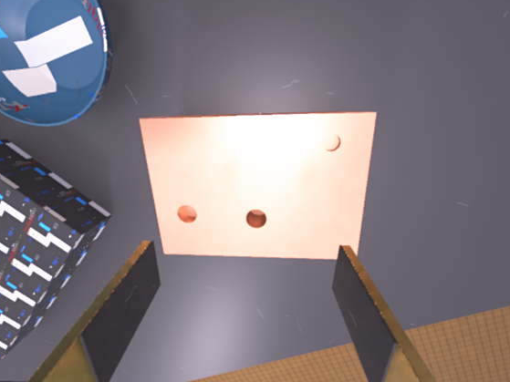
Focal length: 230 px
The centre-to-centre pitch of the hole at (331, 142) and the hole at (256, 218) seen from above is 7.7 cm.
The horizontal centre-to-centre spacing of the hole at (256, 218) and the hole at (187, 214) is 5.5 cm.
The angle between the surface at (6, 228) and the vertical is 90°.
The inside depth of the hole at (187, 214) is 1.1 cm.
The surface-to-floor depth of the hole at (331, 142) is 0.5 cm.
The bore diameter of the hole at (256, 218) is 1.6 cm.
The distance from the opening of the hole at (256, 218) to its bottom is 2.3 cm.
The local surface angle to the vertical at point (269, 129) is 90°.
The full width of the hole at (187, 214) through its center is 1.6 cm.
